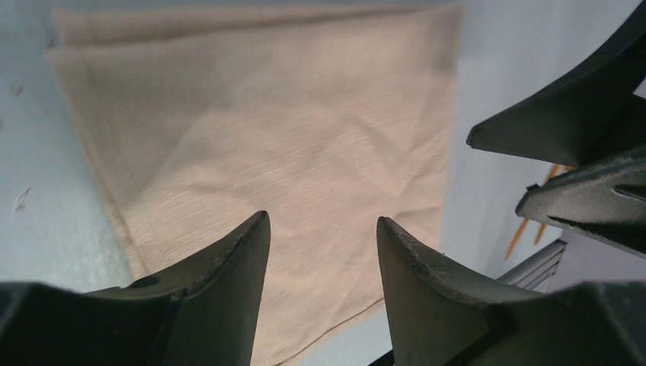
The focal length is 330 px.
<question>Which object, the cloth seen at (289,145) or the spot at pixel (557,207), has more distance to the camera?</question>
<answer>I'd go with the cloth seen at (289,145).</answer>
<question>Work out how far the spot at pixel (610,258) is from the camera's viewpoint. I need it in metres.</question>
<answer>0.632 m from the camera.</answer>
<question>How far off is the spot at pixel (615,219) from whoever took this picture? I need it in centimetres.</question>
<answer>Depth: 13.8 cm.</answer>
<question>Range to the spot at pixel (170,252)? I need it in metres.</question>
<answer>About 0.176 m.</answer>
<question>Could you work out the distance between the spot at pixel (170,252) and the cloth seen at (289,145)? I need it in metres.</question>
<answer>Roughly 0.089 m.</answer>
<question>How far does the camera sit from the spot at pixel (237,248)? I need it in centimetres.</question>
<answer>The spot at pixel (237,248) sits about 10.1 cm away.</answer>
